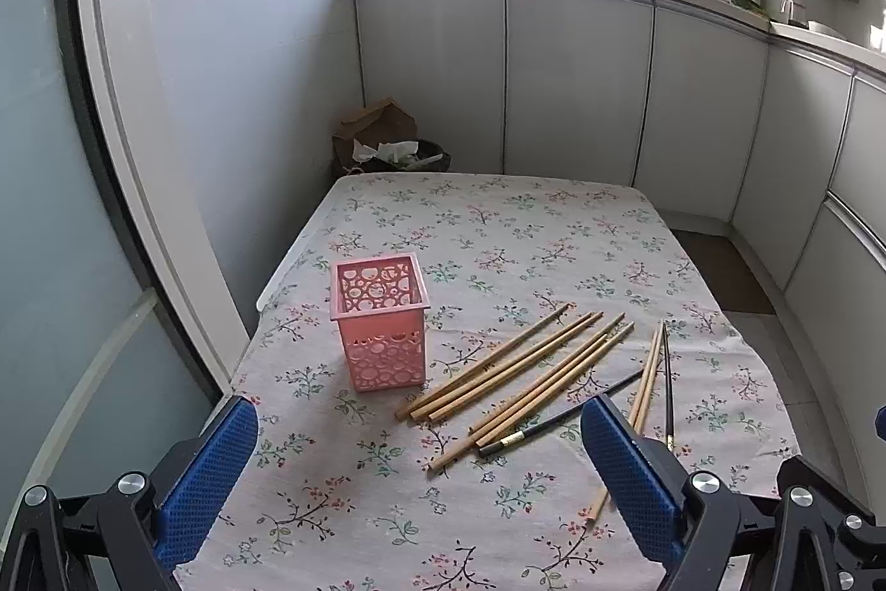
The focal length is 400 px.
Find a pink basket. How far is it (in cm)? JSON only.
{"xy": [373, 347], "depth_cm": 33.0}
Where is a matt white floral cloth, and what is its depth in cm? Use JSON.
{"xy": [351, 577], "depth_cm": 22.8}
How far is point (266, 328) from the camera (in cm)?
43.4
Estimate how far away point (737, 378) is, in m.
0.331
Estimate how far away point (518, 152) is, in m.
1.059
